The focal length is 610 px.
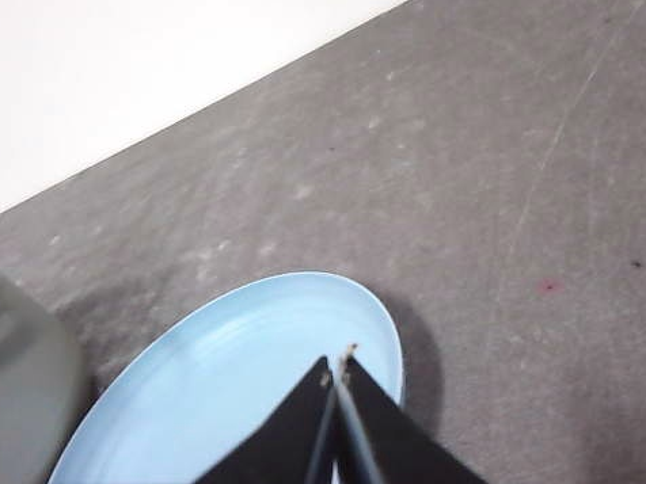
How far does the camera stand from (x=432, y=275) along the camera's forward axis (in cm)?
32.7

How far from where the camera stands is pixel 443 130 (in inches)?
17.23

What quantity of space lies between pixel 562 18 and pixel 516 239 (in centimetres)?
24.9

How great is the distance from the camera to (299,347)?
33.1 centimetres

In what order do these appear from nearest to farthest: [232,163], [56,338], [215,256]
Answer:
[56,338] < [215,256] < [232,163]

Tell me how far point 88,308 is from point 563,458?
411mm

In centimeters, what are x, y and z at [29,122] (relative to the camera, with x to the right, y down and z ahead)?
(-39.4, -16.0, 83.8)

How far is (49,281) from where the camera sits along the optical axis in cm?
60.9

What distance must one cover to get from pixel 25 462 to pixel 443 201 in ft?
0.884

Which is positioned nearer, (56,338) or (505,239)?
(505,239)

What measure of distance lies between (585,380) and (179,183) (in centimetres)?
48.2

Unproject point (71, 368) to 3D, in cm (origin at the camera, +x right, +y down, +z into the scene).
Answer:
(-14.8, 7.5, 36.5)

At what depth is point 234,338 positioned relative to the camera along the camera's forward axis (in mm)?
364

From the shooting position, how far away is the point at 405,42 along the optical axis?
23.90 inches

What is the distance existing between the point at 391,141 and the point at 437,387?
24.1 centimetres

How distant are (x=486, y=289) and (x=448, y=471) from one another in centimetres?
22.5

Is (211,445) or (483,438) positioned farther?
(211,445)

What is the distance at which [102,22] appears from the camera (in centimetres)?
75.4

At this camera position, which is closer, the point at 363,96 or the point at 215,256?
the point at 215,256

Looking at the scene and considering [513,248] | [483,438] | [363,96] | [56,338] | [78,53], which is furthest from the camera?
[78,53]

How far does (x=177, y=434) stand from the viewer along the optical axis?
1.086 ft

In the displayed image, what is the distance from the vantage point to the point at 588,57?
0.411m

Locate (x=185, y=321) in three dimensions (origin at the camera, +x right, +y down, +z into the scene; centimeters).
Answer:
(-8.3, 4.8, 37.0)
